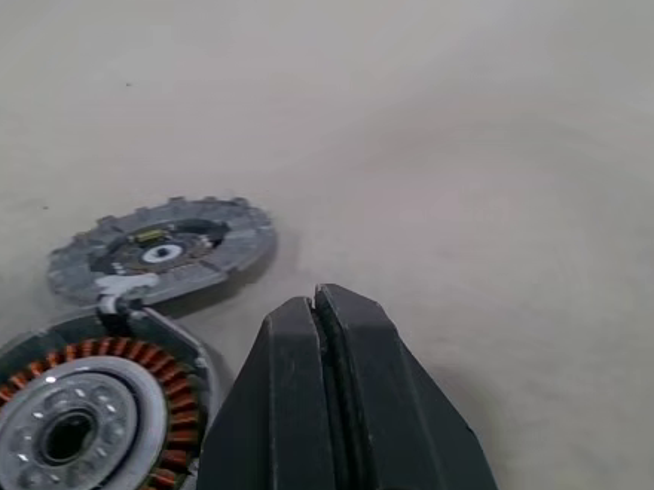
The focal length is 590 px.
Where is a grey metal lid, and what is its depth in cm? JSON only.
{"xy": [168, 251], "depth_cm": 23.7}
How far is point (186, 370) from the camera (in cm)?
18.0
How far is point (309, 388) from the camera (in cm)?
6.9
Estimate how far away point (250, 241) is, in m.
0.225
